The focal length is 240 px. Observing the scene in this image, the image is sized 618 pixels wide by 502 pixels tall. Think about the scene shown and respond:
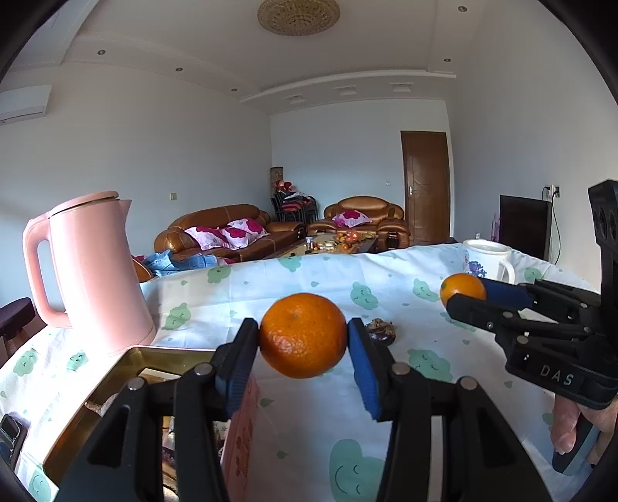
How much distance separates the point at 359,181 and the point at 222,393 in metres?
4.451

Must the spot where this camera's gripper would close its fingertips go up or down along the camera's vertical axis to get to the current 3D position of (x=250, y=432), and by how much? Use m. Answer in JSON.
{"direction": "down", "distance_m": 0.104}

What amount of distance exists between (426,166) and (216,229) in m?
3.668

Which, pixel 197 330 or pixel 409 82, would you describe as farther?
pixel 409 82

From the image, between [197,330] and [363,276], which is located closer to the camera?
[197,330]

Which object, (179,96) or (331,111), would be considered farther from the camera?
(331,111)

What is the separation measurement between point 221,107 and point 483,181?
160.86 inches

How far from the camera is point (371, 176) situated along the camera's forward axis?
13.078 feet

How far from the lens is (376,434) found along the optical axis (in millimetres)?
151

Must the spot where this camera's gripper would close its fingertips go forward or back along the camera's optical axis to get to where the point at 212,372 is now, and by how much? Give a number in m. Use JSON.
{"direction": "back", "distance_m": 0.057}

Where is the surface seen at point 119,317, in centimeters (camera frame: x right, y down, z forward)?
(-24.8, 7.3, 24.3)

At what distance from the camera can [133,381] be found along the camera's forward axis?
62mm

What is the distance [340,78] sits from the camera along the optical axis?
282.3 cm

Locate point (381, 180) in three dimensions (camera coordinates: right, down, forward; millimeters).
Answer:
(1438, -1522, 3947)

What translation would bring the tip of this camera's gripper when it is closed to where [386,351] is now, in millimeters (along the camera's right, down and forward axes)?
(35, 1, -42)

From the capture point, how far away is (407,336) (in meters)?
0.281

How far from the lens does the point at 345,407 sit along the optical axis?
7.28 inches

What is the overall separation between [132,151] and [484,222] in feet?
14.588

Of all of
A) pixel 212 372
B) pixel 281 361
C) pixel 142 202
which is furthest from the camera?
pixel 142 202

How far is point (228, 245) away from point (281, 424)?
247.0 cm

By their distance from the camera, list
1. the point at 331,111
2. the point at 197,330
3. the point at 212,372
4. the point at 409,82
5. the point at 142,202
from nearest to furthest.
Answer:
the point at 212,372
the point at 197,330
the point at 142,202
the point at 409,82
the point at 331,111

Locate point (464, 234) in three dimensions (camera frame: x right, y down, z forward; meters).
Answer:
(2.695, -0.499, 3.251)

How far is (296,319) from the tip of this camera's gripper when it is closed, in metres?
0.022

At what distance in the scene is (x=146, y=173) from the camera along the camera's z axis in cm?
212.9

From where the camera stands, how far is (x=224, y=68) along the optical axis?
7.545 feet

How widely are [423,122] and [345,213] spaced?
7.825 ft

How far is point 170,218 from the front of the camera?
254.7 cm
